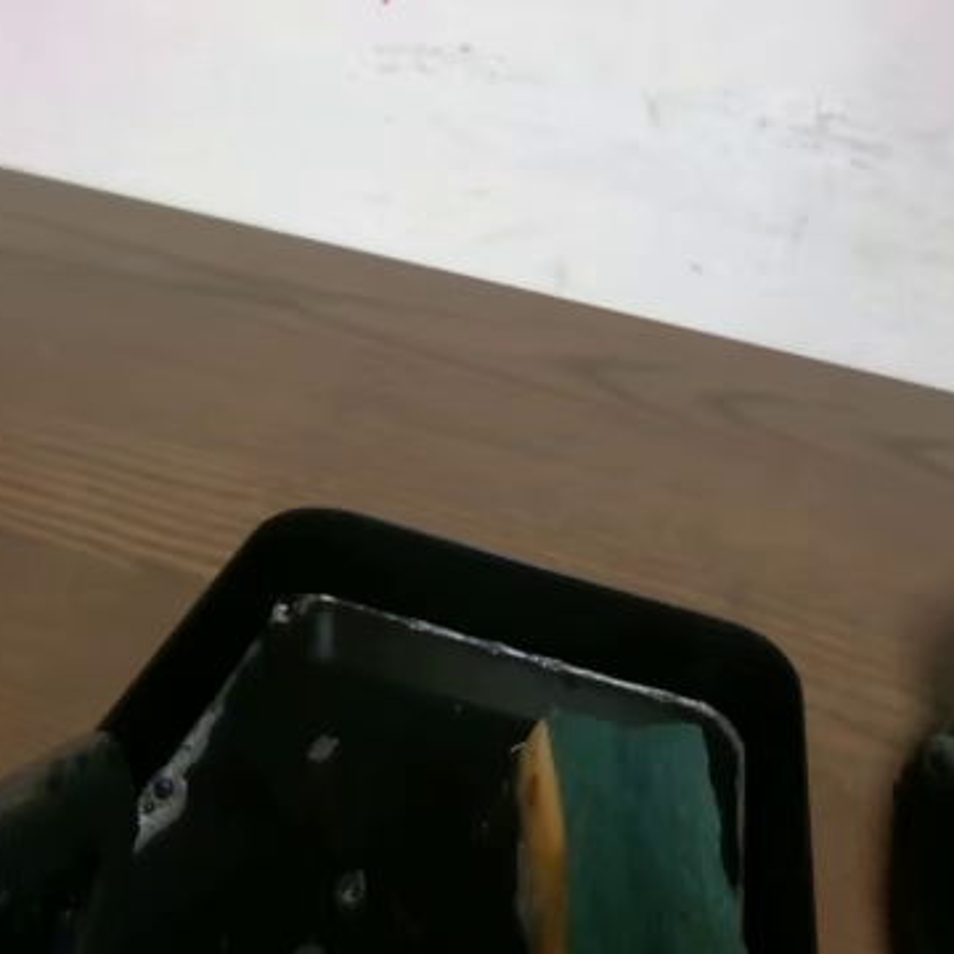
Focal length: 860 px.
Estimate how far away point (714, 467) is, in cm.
45.3
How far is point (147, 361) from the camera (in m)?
0.443
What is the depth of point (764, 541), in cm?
40.6
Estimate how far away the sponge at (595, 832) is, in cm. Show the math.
Real size: about 5.4 cm
Opposite edges: (523, 832), (719, 832)
Size in the image = 719 - 523 = 196 px
Depth = focal length * real size / size in the image = 860 * 5.4 / 196 = 23.7 cm
